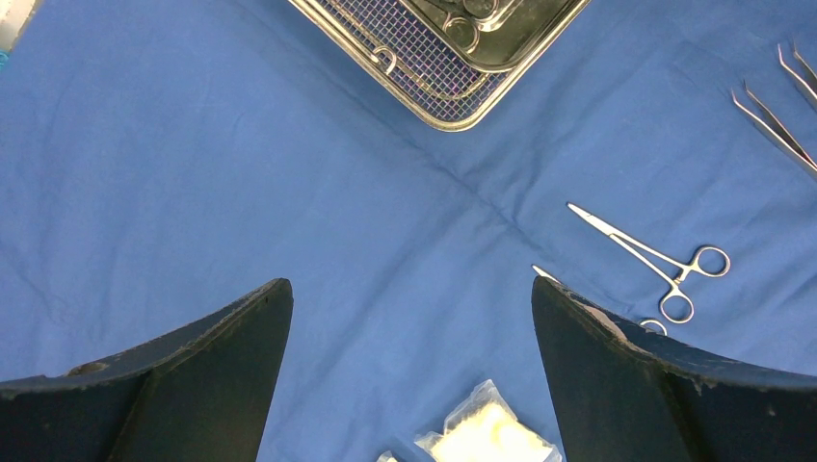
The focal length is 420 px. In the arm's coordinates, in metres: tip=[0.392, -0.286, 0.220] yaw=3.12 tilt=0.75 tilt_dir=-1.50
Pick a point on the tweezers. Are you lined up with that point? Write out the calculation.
Tweezers: at (767, 122)
Where the gripper would land if it went straight down: (432, 220)
Error right in the picture ≈ 0.258 m
Error up in the picture ≈ 0.077 m
Picture right, in the arm's axes = (cos(yaw), sin(yaw)) = (cos(3.12), sin(3.12)) = (-1.000, 0.022)
Picture up, in the arm's axes = (-sin(yaw), cos(yaw)) = (-0.022, -1.000)
Move = error right * picture right + error up * picture up = 0.258 * (-1.000, 0.022) + 0.077 * (-0.022, -1.000) = (-0.260, -0.071) m
Target = tip + move = (0.392, -0.286) + (-0.260, -0.071) = (0.132, -0.357) m
Distance to move = sqrt((-0.260)^2 + (-0.071)^2) = 0.270 m
Lined up (within 0.02 m)? 0.270 >= 0.02, so no
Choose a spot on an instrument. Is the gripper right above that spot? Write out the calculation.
Instrument: at (622, 240)
Where the gripper would land if it went straight down: (432, 220)
Error right in the picture ≈ 0.156 m
Error up in the picture ≈ -0.016 m
Picture right, in the arm's axes = (cos(yaw), sin(yaw)) = (cos(3.12), sin(3.12)) = (-1.000, 0.022)
Picture up, in the arm's axes = (-sin(yaw), cos(yaw)) = (-0.022, -1.000)
Move = error right * picture right + error up * picture up = 0.156 * (-1.000, 0.022) + (-0.016) * (-0.022, -1.000) = (-0.156, 0.019) m
Target = tip + move = (0.392, -0.286) + (-0.156, 0.019) = (0.236, -0.267) m
Distance to move = sqrt((-0.156)^2 + 0.019^2) = 0.157 m
Lined up (within 0.02 m)? 0.157 >= 0.02, so no
